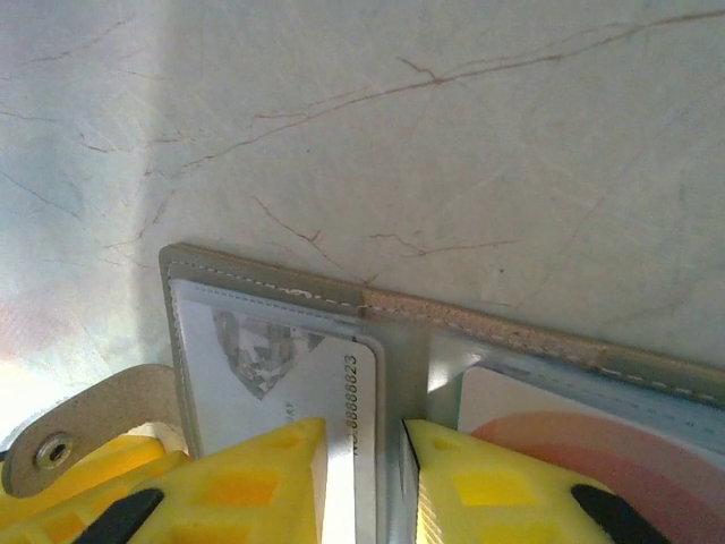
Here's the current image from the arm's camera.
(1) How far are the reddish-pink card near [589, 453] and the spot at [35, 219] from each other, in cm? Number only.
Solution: 16.8
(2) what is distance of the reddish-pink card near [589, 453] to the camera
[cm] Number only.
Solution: 7.6
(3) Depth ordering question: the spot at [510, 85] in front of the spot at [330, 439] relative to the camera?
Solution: yes
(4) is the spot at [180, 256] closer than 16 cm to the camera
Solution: yes
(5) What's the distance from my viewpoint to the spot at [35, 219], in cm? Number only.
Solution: 14.4
